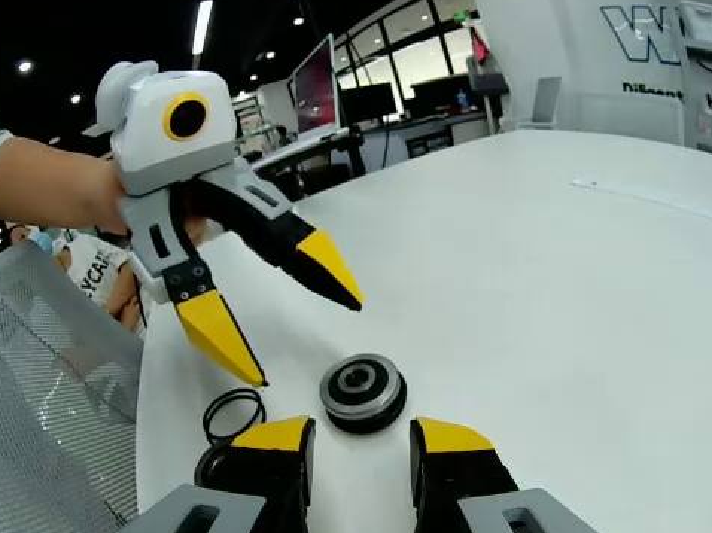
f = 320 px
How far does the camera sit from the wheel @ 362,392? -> approx. 0.144m
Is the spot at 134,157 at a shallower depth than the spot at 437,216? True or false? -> true
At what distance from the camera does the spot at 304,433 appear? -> approx. 0.093m
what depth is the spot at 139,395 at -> approx. 0.202m
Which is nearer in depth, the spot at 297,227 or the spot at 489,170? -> the spot at 297,227
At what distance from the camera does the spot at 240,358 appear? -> approx. 0.122m
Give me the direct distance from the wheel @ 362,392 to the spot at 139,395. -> approx. 0.199m
